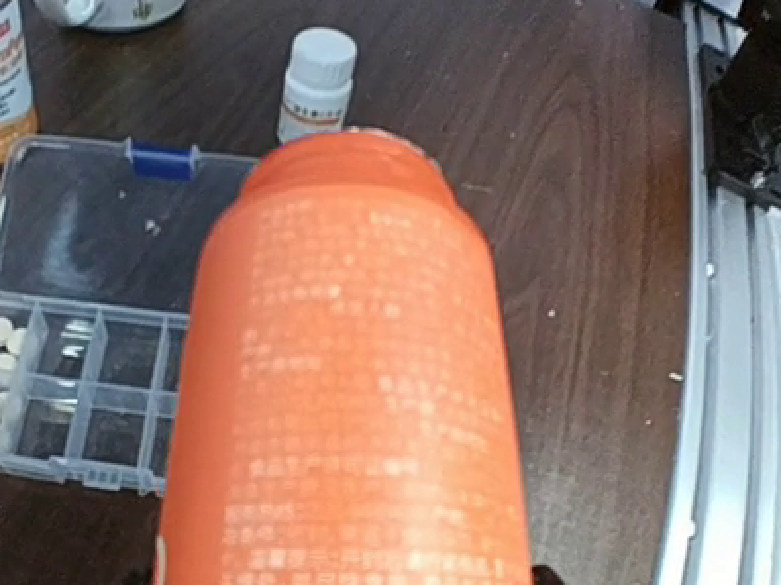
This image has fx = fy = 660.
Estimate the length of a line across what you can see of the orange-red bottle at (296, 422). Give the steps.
Actual size: about 4.6 cm
Edge pixels: (175, 422), (517, 422)
Size in pixels = 517 - 175 = 342 px
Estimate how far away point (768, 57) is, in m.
0.371
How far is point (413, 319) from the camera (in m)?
0.083
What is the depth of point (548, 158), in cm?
36.2
